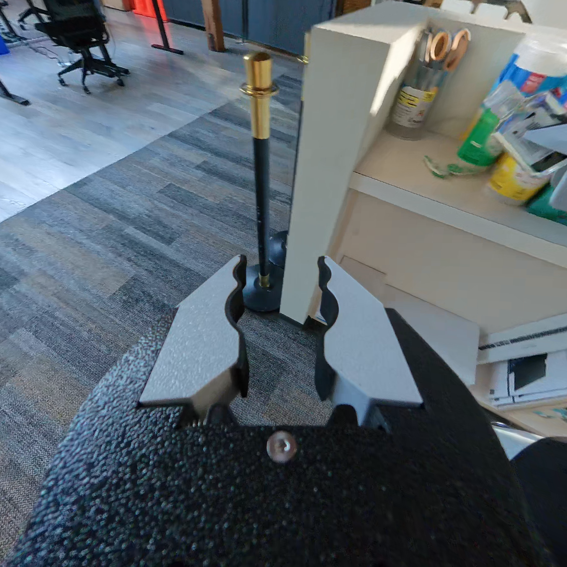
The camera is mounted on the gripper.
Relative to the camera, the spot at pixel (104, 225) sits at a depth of 1.57 m.
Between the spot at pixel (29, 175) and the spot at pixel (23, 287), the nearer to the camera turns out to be the spot at pixel (23, 287).
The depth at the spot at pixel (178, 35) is 4.16 m.
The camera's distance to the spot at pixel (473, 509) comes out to 0.04 m.
